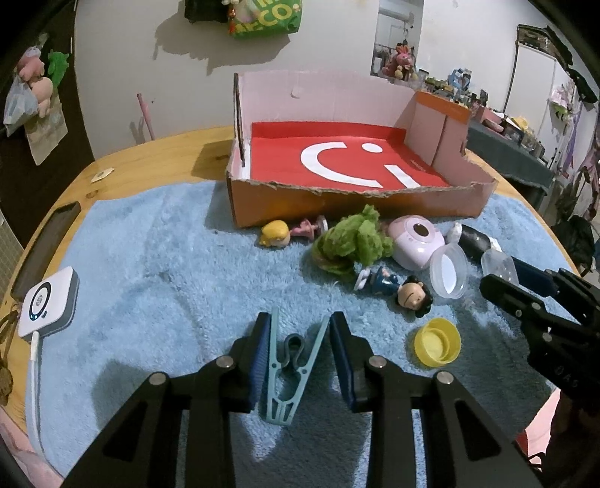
[request] What depth would a depth sensor at the camera report for the dark-haired figurine at column 394, row 287 (centimeters)? Format: JSON
[reply] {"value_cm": 13.8}
[request] The green plush at column 352, row 242: more than 20 cm from the lens or not? Format: JSON
[reply] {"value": false}
[request] Tell which is farther away: the yellow cap at column 437, row 347 or the pink round case at column 414, row 240. Format: JSON
[reply] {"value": "pink round case"}
